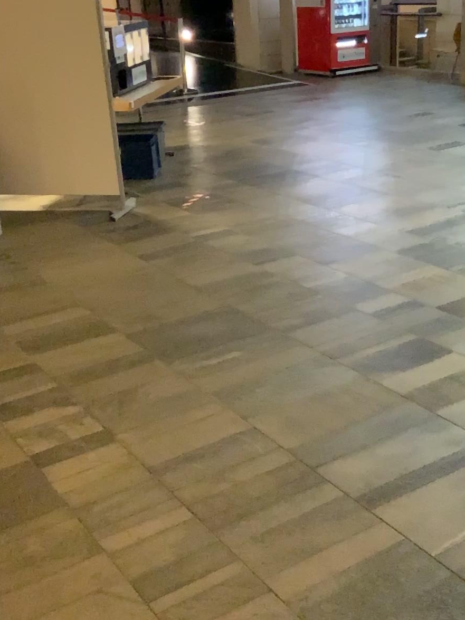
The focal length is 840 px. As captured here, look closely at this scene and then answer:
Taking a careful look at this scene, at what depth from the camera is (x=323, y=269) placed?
4.79 meters

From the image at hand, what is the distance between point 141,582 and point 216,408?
40.4 inches

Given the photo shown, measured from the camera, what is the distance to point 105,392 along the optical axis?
353cm

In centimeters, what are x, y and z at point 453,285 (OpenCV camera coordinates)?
(117, -13, 441)

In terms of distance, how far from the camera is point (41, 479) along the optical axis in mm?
2942

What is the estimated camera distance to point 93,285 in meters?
4.79

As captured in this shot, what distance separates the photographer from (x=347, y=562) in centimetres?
241

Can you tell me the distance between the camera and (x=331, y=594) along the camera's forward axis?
229 cm

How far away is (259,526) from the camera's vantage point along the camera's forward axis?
2610 millimetres

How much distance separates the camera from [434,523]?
256 centimetres

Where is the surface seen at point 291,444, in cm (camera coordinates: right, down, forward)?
(22, 49, 305)

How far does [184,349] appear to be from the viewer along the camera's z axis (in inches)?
153

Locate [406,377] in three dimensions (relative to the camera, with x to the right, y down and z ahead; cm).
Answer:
(72, 28, 347)
